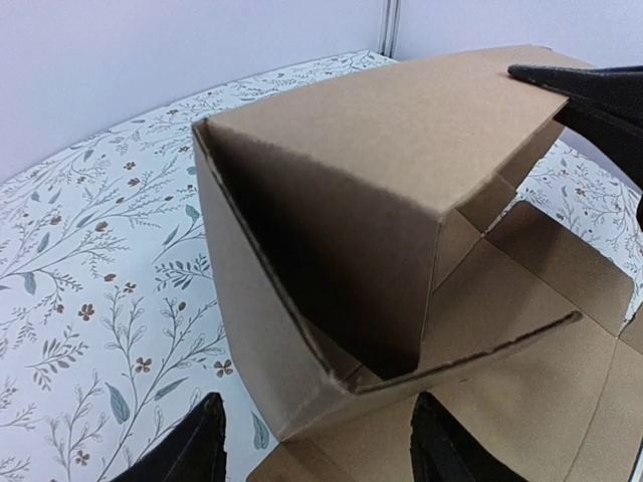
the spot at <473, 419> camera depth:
8 in
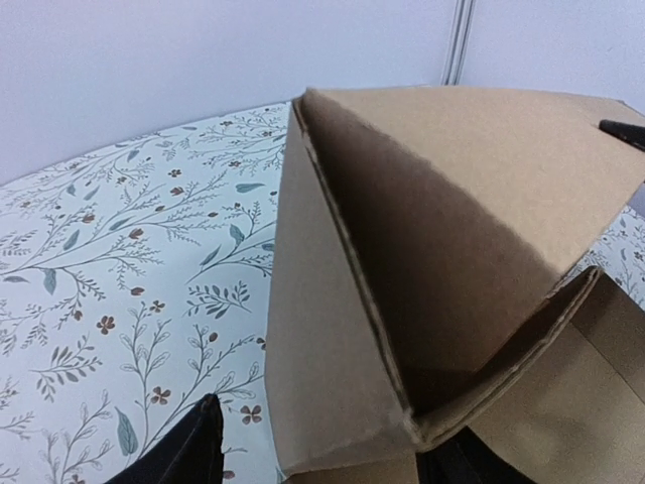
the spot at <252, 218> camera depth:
13 in
